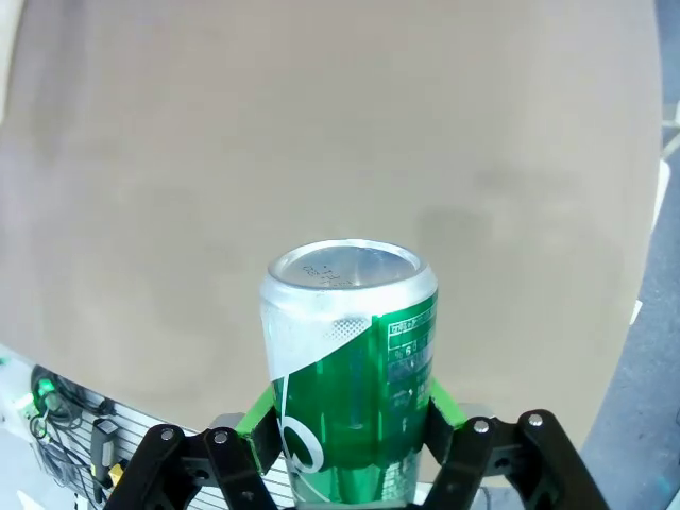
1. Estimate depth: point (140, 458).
0.089 metres
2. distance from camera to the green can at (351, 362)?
0.094 metres
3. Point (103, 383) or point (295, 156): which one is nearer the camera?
Point (295, 156)
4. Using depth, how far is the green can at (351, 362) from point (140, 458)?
0.066 metres
